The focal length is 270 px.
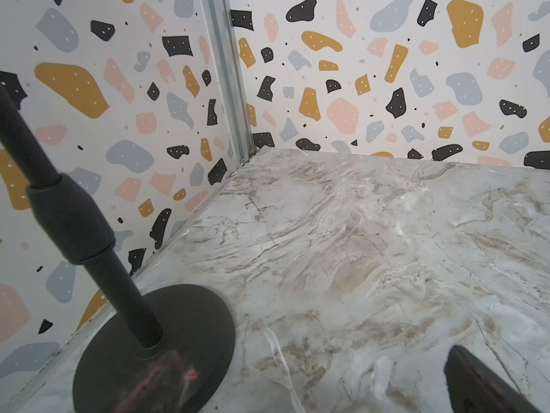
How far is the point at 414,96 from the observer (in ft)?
1.33

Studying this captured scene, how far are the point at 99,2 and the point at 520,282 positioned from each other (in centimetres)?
49.4

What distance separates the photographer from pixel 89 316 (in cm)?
33.1

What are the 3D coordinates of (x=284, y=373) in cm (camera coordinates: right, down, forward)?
(0.9, 11.8, 20.3)

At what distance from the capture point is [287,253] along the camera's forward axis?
29.9 centimetres

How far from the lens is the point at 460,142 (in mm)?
411

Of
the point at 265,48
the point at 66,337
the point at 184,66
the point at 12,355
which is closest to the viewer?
the point at 12,355

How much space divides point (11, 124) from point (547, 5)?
52.2cm

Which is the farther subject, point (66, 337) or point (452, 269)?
point (66, 337)

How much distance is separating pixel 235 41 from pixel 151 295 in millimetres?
395

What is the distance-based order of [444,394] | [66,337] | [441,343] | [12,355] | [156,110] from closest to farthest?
[444,394], [441,343], [12,355], [66,337], [156,110]

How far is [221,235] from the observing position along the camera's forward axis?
0.34m

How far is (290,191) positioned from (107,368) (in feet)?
0.88

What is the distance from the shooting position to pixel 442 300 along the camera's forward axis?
223 millimetres

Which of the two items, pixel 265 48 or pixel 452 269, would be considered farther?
pixel 265 48

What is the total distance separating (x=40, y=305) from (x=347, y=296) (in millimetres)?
292

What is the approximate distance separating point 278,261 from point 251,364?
0.10m

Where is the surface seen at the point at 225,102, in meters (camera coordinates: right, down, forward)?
(-0.085, -0.174, 0.500)

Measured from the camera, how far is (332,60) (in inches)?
16.75

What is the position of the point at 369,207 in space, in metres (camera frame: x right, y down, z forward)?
(0.127, 0.002, 0.342)

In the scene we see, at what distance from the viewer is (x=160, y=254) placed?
13.07 inches

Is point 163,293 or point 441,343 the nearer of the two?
point 441,343

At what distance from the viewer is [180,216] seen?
0.44 metres
